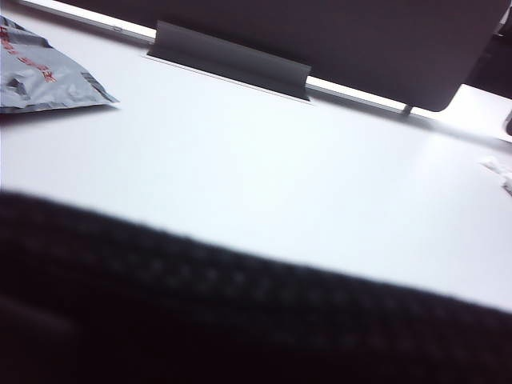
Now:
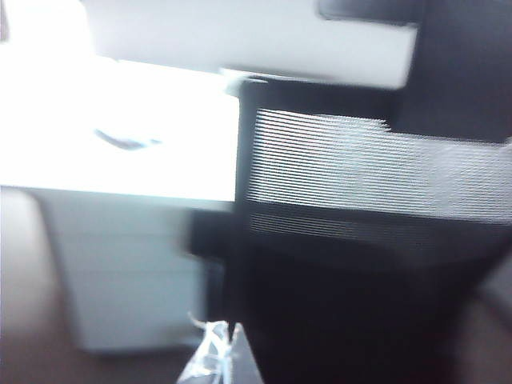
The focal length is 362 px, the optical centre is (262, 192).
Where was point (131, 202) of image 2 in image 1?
out of view
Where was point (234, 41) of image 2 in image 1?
out of view
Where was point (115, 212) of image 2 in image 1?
out of view
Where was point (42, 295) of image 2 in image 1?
out of view
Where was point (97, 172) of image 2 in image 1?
out of view
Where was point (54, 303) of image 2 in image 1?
out of view
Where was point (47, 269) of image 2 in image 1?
out of view
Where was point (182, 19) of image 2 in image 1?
out of view
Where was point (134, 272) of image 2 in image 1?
out of view
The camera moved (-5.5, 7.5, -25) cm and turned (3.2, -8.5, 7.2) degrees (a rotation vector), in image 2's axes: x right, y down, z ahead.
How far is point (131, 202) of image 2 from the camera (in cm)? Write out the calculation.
In image 1: out of view, so can't triangulate
Estimated depth ≈ 60.8 cm
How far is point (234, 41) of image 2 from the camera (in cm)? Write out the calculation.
In image 1: out of view, so can't triangulate
Estimated depth ≈ 113.9 cm
